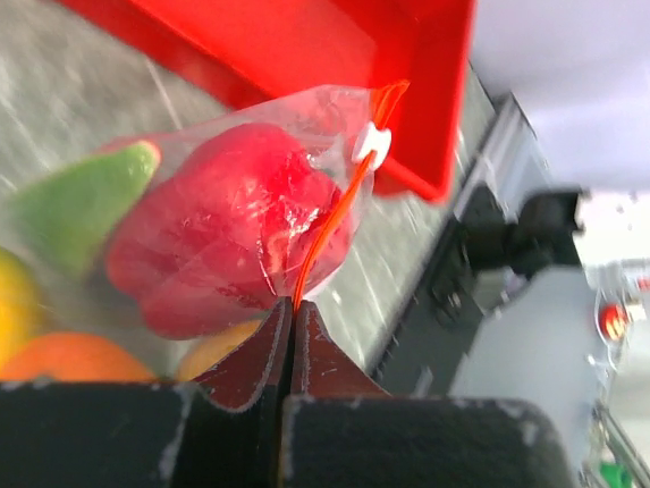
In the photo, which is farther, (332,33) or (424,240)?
(424,240)

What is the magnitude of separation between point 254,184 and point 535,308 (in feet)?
2.14

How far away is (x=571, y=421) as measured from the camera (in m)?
0.73

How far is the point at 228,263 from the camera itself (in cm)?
16.0

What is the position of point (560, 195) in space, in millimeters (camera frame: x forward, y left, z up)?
(482, -254, 52)

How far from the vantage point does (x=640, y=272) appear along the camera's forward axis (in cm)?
75.5

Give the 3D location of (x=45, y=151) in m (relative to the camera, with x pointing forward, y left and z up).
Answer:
(0.296, 0.189, 0.062)

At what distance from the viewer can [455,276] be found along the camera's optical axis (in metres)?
0.56

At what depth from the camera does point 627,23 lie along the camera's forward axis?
578mm

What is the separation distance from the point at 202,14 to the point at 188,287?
0.31 metres

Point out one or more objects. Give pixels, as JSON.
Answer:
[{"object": "zipper", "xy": [336, 213]}, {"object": "orange", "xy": [58, 355]}]

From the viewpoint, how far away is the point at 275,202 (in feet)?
0.53

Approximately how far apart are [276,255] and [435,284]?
1.319 ft

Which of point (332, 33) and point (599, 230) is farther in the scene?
point (332, 33)

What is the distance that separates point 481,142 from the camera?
656 mm

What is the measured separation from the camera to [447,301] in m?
0.54

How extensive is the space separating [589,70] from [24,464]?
2.536 feet

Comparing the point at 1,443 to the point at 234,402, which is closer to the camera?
the point at 1,443
